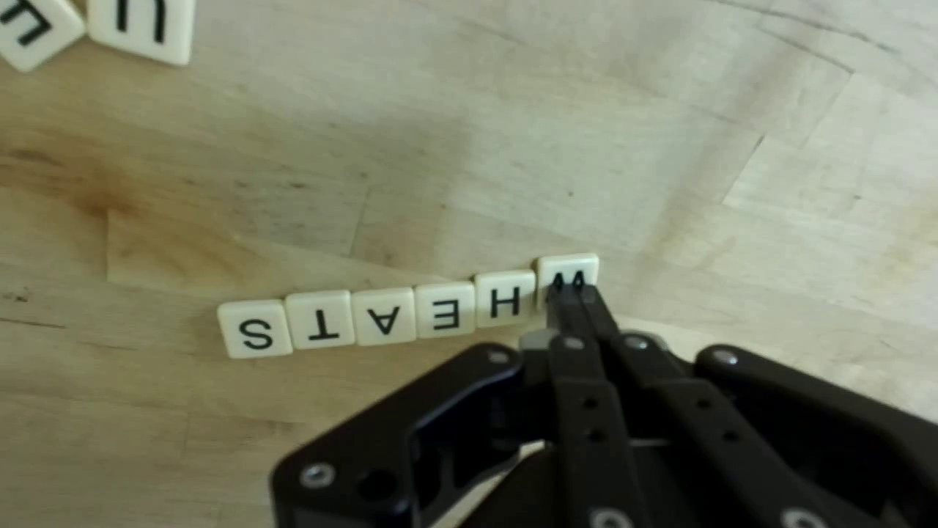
Q1. Tell me the width of the pale block at x=382, y=306 in the real world. [centimeters]
A1. 2 centimeters

Q2. Quick check: width of the whitish block at x=255, y=332, in centimeters?
A2. 2 centimeters

Q3. distance from camera to the pale block at x=382, y=306?
1. 3 centimeters 2. 16 centimeters 3. 2 centimeters 4. 7 centimeters
A3. 2.

